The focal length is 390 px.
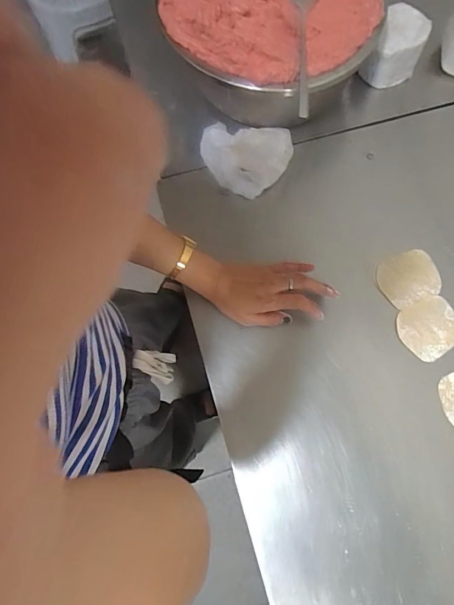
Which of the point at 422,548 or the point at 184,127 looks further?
the point at 184,127

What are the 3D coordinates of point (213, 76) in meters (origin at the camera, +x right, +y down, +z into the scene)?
(-0.012, -0.272, 0.483)

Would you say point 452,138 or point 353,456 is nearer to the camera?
point 353,456

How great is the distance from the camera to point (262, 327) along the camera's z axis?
50.6cm

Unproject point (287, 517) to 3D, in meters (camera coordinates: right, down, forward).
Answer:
(0.076, 0.264, 0.457)

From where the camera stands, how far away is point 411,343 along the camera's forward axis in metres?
0.49

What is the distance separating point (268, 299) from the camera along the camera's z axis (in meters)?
0.47

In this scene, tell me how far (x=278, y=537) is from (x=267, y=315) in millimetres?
271

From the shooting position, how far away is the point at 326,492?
17.94 inches

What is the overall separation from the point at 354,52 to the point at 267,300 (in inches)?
12.59

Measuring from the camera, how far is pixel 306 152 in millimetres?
573

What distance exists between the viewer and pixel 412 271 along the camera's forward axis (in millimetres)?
512

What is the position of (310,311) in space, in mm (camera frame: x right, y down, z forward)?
(106, 11, 468)

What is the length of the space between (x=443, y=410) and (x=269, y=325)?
253 mm

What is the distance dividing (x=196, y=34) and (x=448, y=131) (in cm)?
38.7

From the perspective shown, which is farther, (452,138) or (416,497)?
(452,138)

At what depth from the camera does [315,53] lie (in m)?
0.47

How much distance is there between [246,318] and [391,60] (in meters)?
0.43

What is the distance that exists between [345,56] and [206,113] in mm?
218

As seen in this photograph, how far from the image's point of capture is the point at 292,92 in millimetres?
472

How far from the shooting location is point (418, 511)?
436 mm
